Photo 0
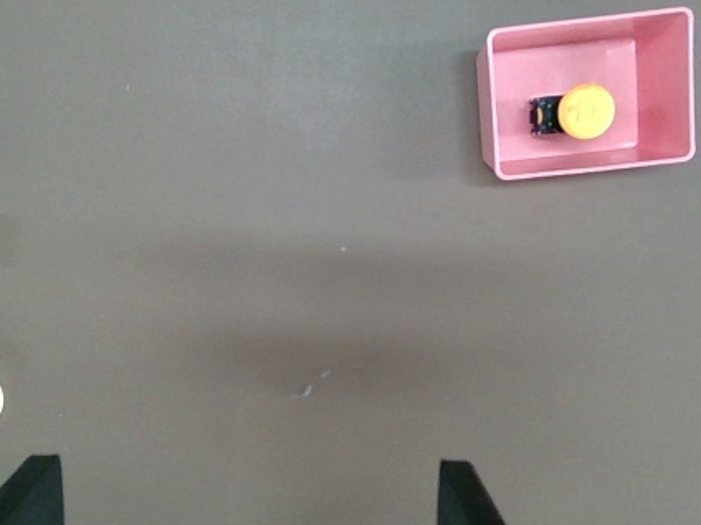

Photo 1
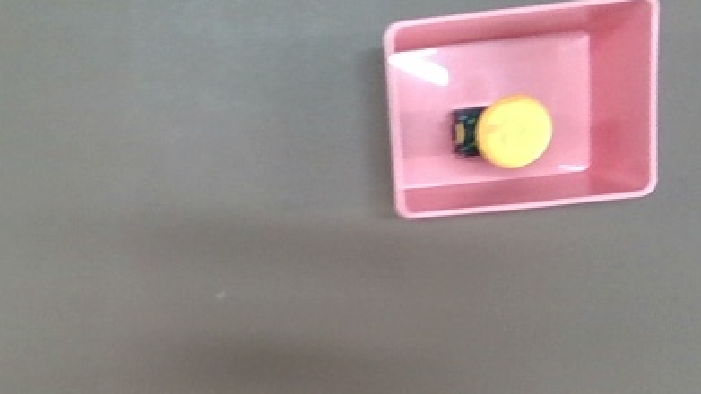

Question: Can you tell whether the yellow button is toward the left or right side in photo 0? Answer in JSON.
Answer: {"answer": "right"}

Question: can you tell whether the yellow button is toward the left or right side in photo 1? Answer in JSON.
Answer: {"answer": "right"}

